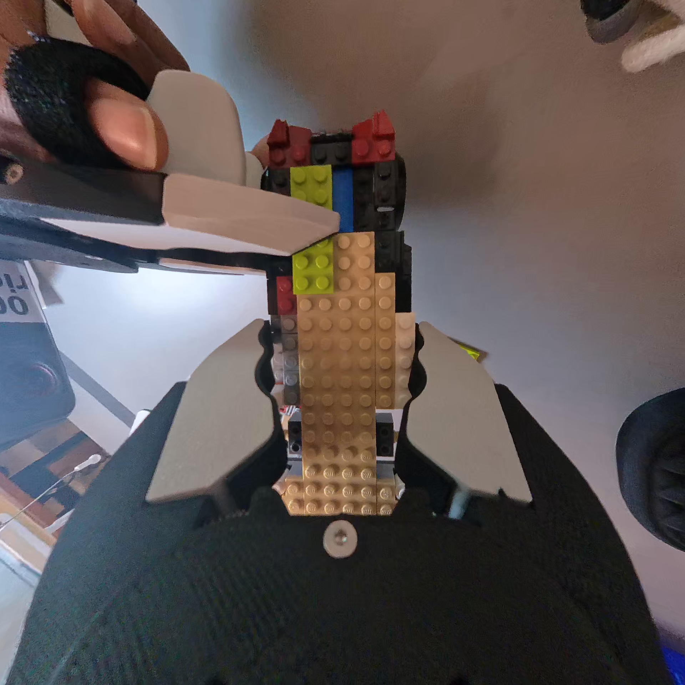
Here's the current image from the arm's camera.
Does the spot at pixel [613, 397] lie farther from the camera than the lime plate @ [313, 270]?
yep
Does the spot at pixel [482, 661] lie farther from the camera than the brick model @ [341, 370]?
nope
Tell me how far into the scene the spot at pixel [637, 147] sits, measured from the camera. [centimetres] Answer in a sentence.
The distance between the lens and the spot at pixel [637, 147] is 12.2 cm.
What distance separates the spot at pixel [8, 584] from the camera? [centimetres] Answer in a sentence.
The camera sees the spot at pixel [8, 584] at a depth of 26.6 cm.
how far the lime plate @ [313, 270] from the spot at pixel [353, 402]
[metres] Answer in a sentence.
As the crow flies, the lime plate @ [313, 270] to the spot at pixel [353, 402] is 0.057 m.
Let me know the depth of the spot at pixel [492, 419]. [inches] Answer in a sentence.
The range from the camera to the spot at pixel [492, 419] is 3.1 in.
